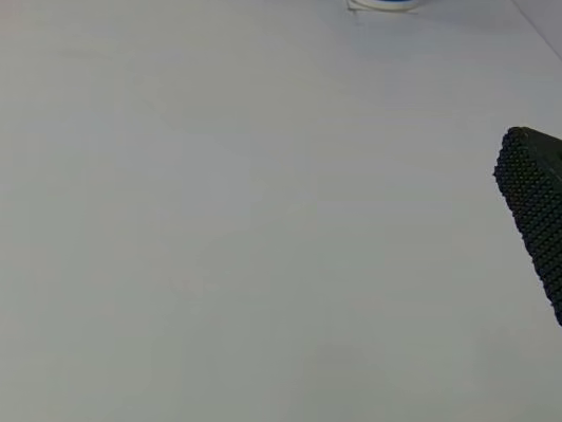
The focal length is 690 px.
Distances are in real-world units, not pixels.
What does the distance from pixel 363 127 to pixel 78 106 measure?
16.0cm

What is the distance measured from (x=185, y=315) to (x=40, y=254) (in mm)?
70

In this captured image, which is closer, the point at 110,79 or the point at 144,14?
the point at 110,79

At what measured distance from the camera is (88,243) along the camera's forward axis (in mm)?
294

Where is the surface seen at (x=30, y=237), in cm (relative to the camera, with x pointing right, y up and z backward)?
(-11.1, -1.2, -29.2)

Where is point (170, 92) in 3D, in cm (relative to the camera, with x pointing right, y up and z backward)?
(-6.5, 6.9, -39.4)

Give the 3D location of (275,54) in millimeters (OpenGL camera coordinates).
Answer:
(-5, 101, -445)

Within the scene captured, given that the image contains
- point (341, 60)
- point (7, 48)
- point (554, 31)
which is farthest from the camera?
point (554, 31)

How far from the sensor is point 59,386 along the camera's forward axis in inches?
9.42

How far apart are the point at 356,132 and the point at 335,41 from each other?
0.106m

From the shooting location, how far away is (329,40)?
466mm

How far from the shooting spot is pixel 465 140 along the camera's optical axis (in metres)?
0.396

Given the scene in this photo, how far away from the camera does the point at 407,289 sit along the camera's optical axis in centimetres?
30.2

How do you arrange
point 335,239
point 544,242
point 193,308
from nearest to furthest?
1. point 544,242
2. point 193,308
3. point 335,239

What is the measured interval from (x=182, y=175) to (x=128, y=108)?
67 millimetres

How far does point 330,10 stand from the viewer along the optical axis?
0.505m

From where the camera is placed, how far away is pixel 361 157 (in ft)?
1.216

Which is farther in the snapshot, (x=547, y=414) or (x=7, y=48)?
(x=7, y=48)

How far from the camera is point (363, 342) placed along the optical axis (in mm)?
276

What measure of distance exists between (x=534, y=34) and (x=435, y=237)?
25.2 cm

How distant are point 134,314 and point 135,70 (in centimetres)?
19.0

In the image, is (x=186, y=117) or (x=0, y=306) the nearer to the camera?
(x=0, y=306)

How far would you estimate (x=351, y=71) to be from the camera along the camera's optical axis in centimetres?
43.9
